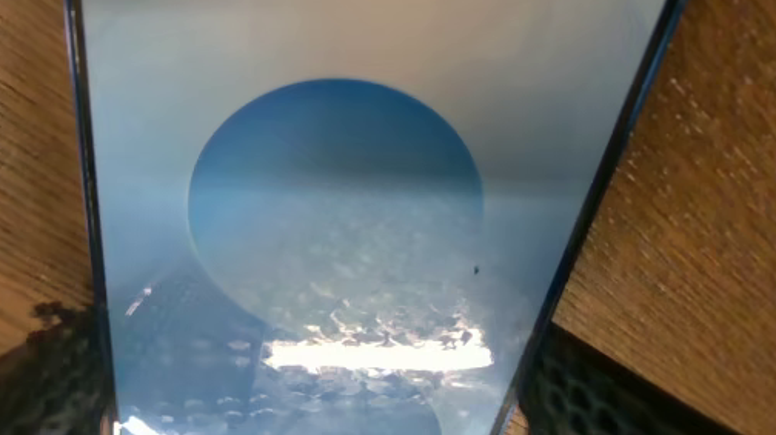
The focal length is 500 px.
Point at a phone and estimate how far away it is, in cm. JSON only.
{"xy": [364, 54], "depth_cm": 6.4}
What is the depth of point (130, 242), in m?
0.078
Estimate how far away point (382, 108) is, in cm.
6.7
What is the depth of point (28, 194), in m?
0.084
